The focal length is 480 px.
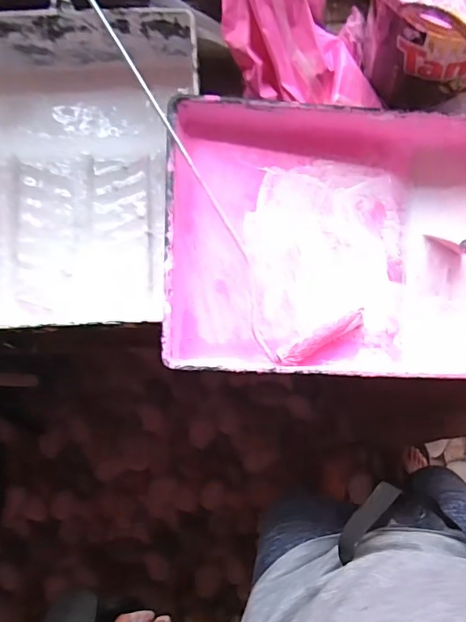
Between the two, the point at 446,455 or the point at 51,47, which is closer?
the point at 51,47

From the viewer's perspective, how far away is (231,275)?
53.3 centimetres

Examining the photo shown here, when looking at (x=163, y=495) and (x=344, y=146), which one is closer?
(x=344, y=146)

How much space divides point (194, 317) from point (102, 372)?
3.153 ft

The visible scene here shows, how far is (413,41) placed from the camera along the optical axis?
1.586 feet

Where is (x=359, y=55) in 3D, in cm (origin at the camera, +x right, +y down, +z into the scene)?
(16.2, -30.2, 61.6)

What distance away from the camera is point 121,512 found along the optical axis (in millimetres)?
1362

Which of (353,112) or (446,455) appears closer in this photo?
(353,112)

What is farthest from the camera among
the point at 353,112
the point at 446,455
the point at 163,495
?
the point at 163,495

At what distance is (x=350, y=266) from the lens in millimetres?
539

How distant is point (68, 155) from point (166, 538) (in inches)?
41.80

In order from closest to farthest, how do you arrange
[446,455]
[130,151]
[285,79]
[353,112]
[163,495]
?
[353,112]
[285,79]
[130,151]
[446,455]
[163,495]

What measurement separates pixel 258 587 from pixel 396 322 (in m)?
0.34

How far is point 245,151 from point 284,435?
871 mm

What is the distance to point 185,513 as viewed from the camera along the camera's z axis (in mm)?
1313

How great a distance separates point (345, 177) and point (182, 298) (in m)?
0.23

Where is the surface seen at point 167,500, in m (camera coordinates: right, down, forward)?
(-0.177, 0.548, 1.338)

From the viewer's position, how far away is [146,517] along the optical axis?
134.6cm

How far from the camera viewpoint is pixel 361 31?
24.14 inches

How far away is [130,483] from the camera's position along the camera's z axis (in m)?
1.37

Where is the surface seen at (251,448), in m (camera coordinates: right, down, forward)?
(0.057, 0.384, 1.273)

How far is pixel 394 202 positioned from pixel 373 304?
0.12m

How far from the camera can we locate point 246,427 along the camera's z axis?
1281 millimetres
